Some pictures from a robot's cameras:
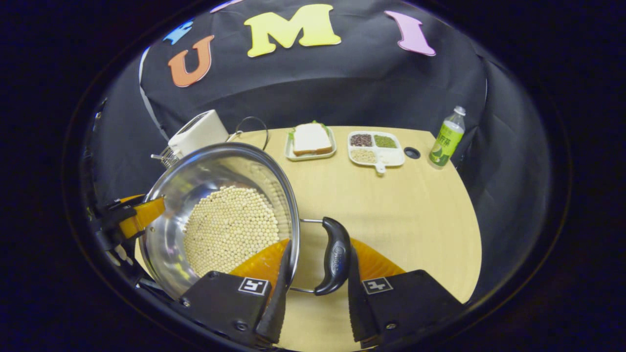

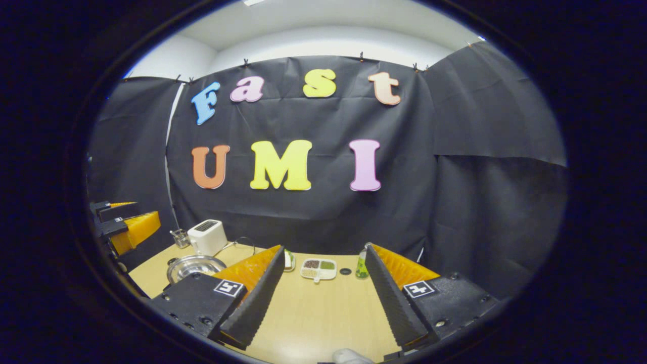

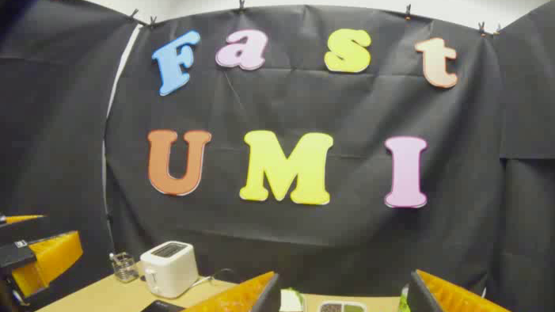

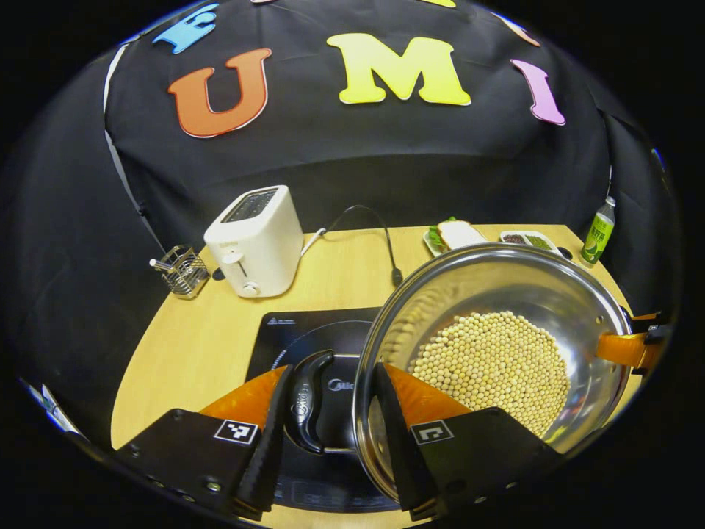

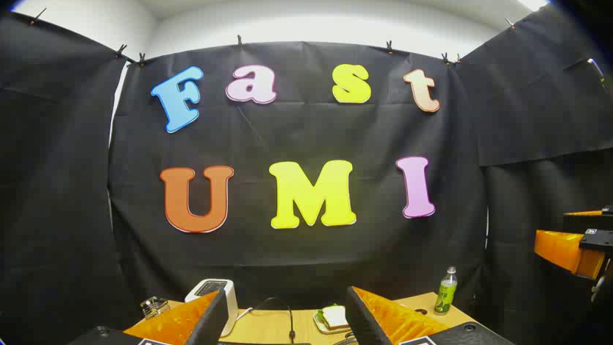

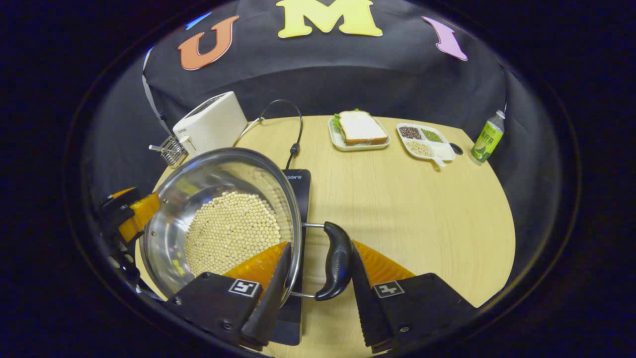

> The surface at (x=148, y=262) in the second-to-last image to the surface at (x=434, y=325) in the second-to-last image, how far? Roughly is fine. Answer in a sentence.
Measured in 3D, the distance from the surface at (x=148, y=262) in the second-to-last image to the surface at (x=434, y=325) in the second-to-last image is 1044 millimetres.
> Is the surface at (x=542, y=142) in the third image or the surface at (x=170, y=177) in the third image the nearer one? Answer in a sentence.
Between the surface at (x=542, y=142) in the third image and the surface at (x=170, y=177) in the third image, the one more in the foreground is the surface at (x=542, y=142) in the third image.
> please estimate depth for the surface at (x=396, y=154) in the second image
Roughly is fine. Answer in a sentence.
Seen from the camera, the surface at (x=396, y=154) in the second image lies at a depth of 836 millimetres.
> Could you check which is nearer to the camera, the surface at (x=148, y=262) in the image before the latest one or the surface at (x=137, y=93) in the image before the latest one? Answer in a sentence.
Checking the surface at (x=148, y=262) in the image before the latest one against the surface at (x=137, y=93) in the image before the latest one, the one with less depth is the surface at (x=148, y=262) in the image before the latest one.
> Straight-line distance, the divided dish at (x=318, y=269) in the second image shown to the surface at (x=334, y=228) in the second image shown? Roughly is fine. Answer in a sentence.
The straight-line distance between the divided dish at (x=318, y=269) in the second image shown and the surface at (x=334, y=228) in the second image shown is 310 millimetres.
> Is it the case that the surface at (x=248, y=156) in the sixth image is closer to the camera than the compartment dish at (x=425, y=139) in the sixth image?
Yes
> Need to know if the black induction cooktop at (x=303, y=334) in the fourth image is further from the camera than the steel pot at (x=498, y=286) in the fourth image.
Yes
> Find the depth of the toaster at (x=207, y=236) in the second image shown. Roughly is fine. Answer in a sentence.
In camera coordinates, the toaster at (x=207, y=236) in the second image shown has a depth of 618 millimetres.
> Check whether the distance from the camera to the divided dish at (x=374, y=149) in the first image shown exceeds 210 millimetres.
Yes
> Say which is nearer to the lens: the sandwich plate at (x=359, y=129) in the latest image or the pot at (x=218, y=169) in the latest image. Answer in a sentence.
From the camera's viewpoint, the closer of the sandwich plate at (x=359, y=129) in the latest image and the pot at (x=218, y=169) in the latest image is the pot.
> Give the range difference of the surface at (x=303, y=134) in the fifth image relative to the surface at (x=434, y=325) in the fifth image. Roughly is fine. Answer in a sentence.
How much farther the surface at (x=303, y=134) in the fifth image is than the surface at (x=434, y=325) in the fifth image from the camera: 859 millimetres.
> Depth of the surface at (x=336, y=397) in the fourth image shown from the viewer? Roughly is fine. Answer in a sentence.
Along the camera's viewing axis, the surface at (x=336, y=397) in the fourth image shown is 211 millimetres out.
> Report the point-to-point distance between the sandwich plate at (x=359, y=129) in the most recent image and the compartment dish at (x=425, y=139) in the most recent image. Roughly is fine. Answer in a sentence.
Between the sandwich plate at (x=359, y=129) in the most recent image and the compartment dish at (x=425, y=139) in the most recent image, the distance is 196 millimetres.
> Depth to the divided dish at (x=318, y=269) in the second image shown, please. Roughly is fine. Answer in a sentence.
The divided dish at (x=318, y=269) in the second image shown is at a depth of 654 millimetres.
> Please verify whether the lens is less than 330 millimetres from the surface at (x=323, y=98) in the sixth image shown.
No
